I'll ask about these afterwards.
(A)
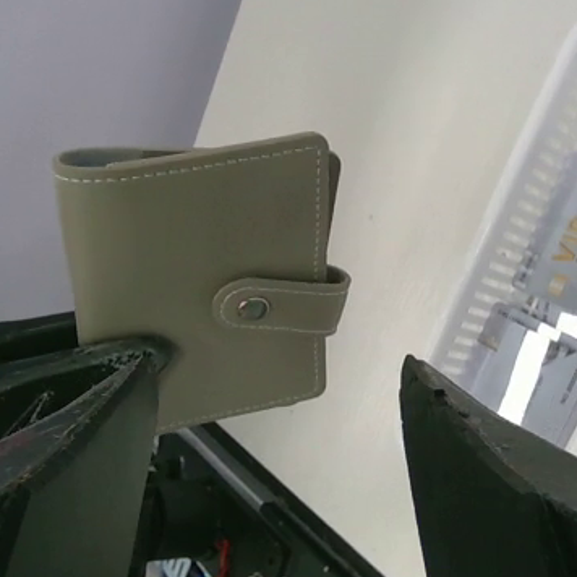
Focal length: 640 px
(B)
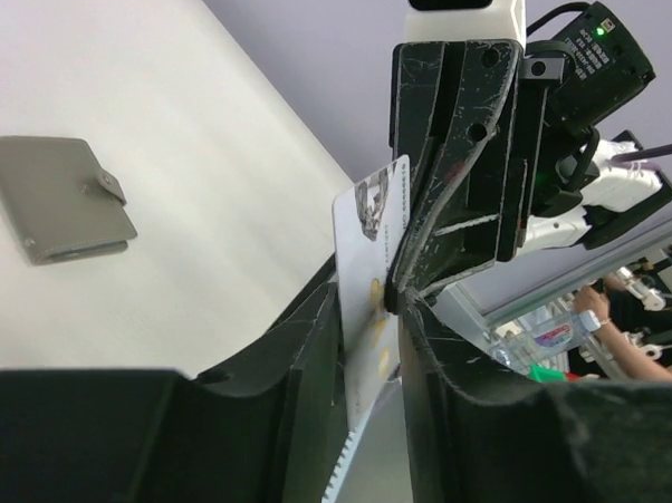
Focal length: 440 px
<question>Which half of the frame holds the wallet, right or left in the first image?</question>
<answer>left</answer>
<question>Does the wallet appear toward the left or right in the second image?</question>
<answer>left</answer>
